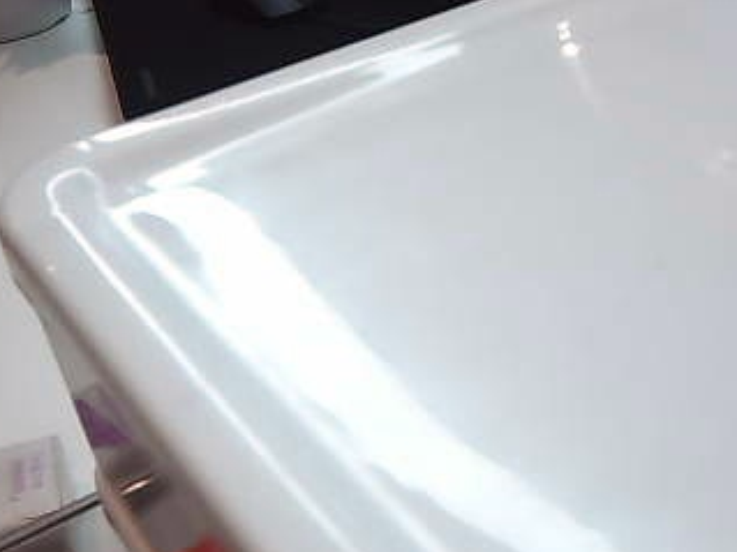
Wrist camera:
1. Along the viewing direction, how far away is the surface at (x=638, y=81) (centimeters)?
15.7
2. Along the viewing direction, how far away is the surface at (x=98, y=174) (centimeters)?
14.6
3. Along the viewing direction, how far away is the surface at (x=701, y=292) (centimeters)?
11.5
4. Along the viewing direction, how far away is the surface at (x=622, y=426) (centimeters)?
9.8
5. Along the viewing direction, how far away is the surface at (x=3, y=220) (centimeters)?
14.1
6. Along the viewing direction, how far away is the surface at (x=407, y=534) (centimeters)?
8.8
